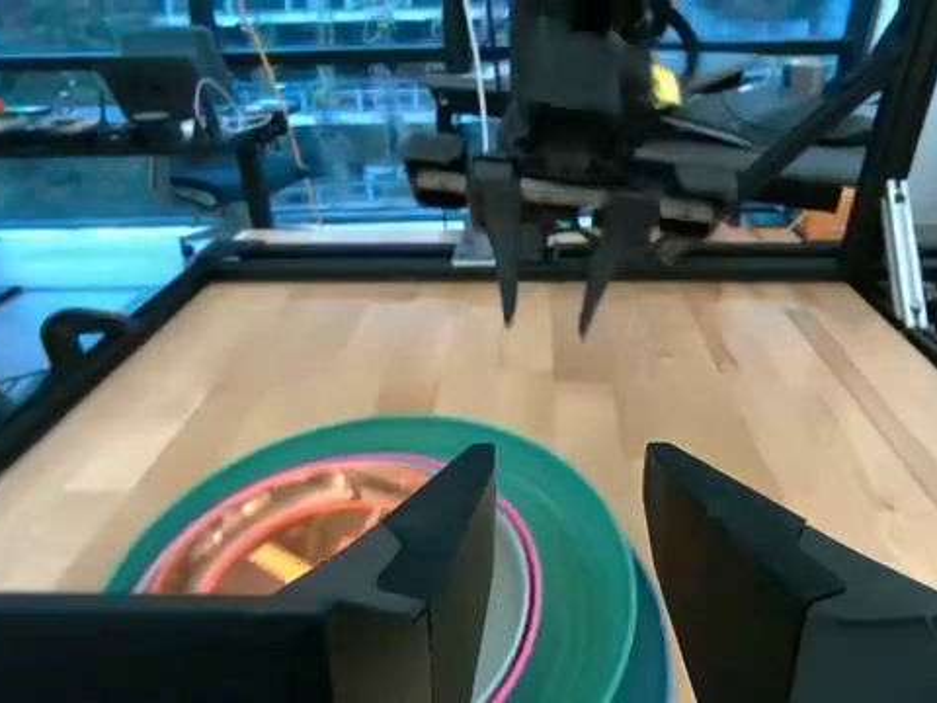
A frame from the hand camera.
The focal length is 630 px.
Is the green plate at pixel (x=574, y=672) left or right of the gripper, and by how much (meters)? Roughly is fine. 0.02 m right
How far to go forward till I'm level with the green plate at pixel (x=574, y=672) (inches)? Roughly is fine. ~5 in
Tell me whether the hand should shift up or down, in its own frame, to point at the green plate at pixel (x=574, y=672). down
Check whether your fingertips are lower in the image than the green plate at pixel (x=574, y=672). no
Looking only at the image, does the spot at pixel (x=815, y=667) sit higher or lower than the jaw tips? lower
